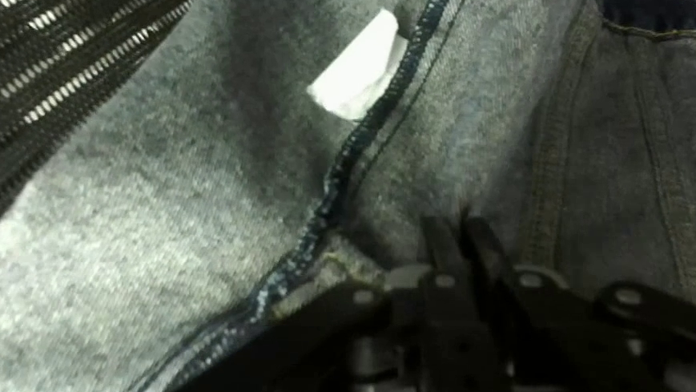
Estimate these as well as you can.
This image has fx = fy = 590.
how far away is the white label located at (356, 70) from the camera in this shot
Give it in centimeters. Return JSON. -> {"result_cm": 18.4}
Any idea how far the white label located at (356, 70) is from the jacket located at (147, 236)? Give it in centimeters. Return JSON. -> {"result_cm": 8.0}
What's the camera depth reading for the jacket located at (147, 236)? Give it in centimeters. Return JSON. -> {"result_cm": 16.0}
